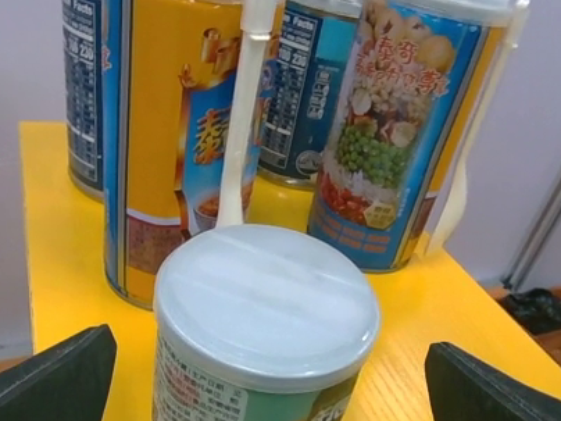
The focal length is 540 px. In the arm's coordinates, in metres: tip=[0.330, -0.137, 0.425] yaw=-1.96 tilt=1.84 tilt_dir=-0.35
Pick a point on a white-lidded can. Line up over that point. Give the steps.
White-lidded can: at (267, 316)
Going straight down, the gripper lands at: (268, 347)
Gap right in the picture ≈ -0.001 m
Gap up in the picture ≈ 0.007 m
Picture right, in the arm's axes = (cos(yaw), sin(yaw)) = (cos(-1.96), sin(-1.96)) = (-0.379, -0.925)
Picture up, in the arm's axes = (-sin(yaw), cos(yaw)) = (0.925, -0.379)
Move = gap right · picture right + gap up · picture up = -0.001 · (-0.379, -0.925) + 0.007 · (0.925, -0.379) = (0.007, -0.002) m
Target = tip + move = (0.330, -0.137) + (0.007, -0.002) = (0.337, -0.139) m
Distance to move = √(0.007² + (-0.002)²) = 0.007 m
Lined up to begin with (within 0.02 m)? 0.007 < 0.02, so yes
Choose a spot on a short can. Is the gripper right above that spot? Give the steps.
Short can: at (322, 11)
Going straight down, the gripper lands at: (268, 347)
Gap right in the picture ≈ 0.017 m
Gap up in the picture ≈ 0.218 m
Picture right, in the arm's axes = (cos(yaw), sin(yaw)) = (cos(-1.96), sin(-1.96)) = (-0.379, -0.925)
Picture up, in the arm's axes = (-sin(yaw), cos(yaw)) = (0.925, -0.379)
Move = gap right · picture right + gap up · picture up = 0.017 · (-0.379, -0.925) + 0.218 · (0.925, -0.379) = (0.195, -0.098) m
Target = tip + move = (0.330, -0.137) + (0.195, -0.098) = (0.525, -0.235) m
Distance to move = √(0.195² + (-0.098)²) = 0.218 m
Lined up (within 0.02 m)? 0.218 ≥ 0.02, so no
